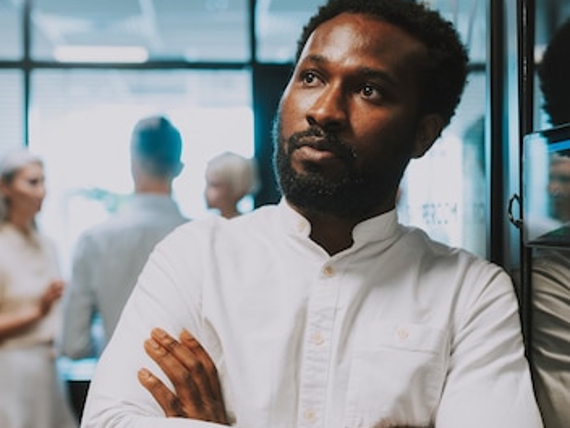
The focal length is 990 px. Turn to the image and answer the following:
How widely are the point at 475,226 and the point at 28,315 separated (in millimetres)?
2077

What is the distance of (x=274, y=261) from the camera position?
153 centimetres

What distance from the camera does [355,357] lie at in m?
1.43

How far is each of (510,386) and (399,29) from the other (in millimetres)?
573

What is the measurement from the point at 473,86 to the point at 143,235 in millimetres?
1682

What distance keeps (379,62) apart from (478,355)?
0.46 meters

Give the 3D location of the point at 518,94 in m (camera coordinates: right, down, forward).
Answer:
(0.39, -0.20, 1.68)

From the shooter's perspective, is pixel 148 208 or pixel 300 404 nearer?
pixel 300 404

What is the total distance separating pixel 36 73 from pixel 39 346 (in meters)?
1.10

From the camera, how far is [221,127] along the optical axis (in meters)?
3.97

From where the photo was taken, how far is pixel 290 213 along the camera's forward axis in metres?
1.58

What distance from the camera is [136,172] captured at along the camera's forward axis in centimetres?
344

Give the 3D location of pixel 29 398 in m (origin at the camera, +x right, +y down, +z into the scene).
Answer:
(-0.91, 0.66, 3.54)

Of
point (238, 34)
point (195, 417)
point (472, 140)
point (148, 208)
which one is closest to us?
point (195, 417)

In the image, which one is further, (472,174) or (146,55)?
(146,55)

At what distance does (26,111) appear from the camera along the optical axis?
394 centimetres

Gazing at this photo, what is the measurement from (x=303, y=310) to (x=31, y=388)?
7.59 ft

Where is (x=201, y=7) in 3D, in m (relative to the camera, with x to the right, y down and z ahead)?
(-0.34, -0.84, 4.09)

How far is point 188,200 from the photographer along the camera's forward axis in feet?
12.9

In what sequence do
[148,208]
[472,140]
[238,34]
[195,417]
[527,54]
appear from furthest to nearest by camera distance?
[238,34] > [148,208] > [472,140] > [527,54] > [195,417]

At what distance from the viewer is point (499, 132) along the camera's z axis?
177 centimetres

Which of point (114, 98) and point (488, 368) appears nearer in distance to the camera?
point (488, 368)

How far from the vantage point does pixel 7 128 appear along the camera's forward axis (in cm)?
394
